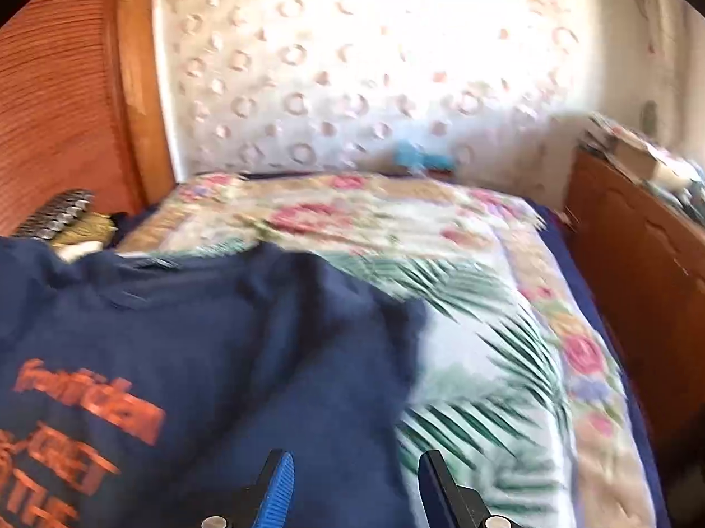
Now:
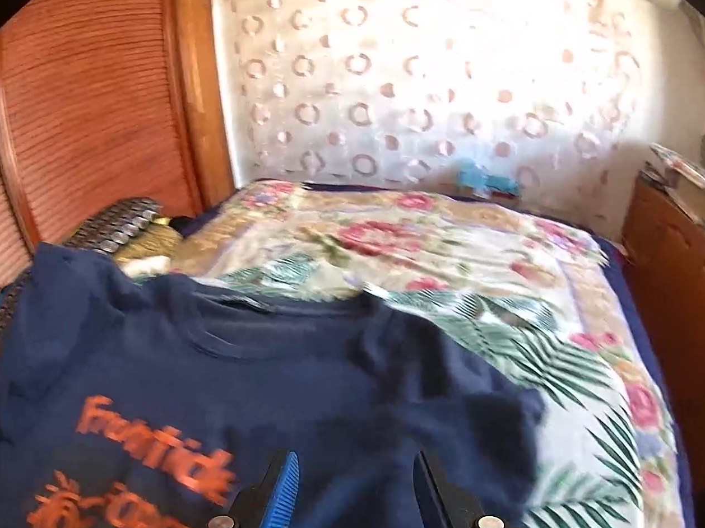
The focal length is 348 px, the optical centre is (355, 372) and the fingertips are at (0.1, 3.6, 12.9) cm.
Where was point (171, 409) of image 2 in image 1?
[93, 359]
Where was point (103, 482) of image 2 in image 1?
[30, 426]
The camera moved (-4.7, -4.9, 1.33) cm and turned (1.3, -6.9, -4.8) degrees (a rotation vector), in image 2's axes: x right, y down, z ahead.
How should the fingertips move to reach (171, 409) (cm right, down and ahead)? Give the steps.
Same point in image 1: (93, 359)
Lens distortion: too large to triangulate
Depth by eye ≈ 22.0 cm
Right of the camera ≈ -12.9 cm
Down from the camera ≈ 2.6 cm
Offset = (right, down, depth) - fingertips = (-12.9, 2.6, 22.0) - (0.1, 3.6, 12.9) = (-13.0, -1.0, 9.1) cm
If I closed now, would that point be between the fingertips? no
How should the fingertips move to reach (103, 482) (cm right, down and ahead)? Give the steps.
Same point in image 1: (30, 426)
Lens distortion: too large to triangulate
Depth by eye ≈ 17.9 cm
Right of the camera ≈ -16.9 cm
Down from the camera ≈ 7.3 cm
Offset = (right, down, depth) - fingertips = (-16.9, 7.3, 17.9) - (0.1, 3.6, 12.9) = (-17.0, 3.7, 5.0) cm
If I closed now, would that point be between the fingertips? no
